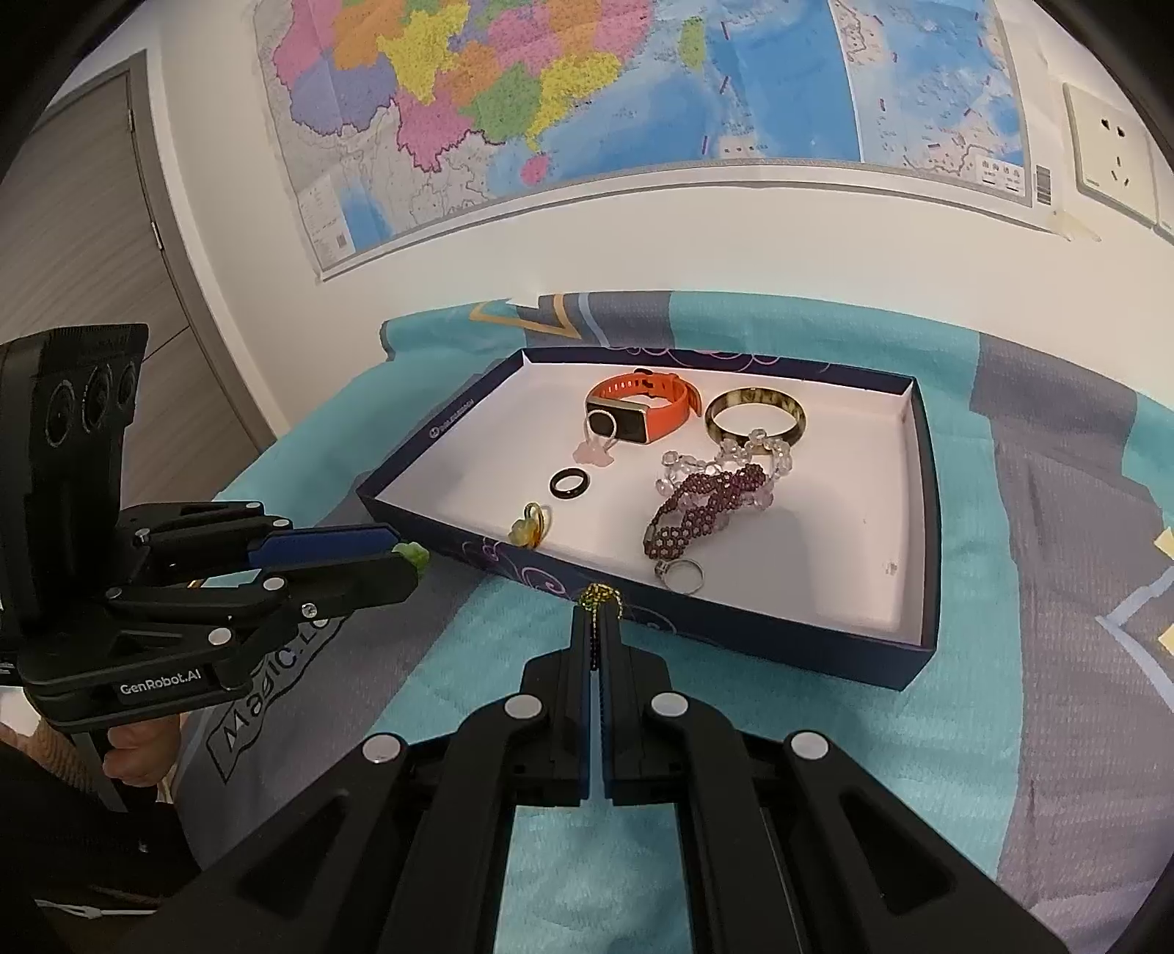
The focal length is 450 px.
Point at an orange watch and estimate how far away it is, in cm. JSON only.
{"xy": [637, 422], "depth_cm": 25.7}
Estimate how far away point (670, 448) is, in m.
0.26
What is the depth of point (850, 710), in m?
0.13
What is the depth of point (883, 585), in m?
0.16
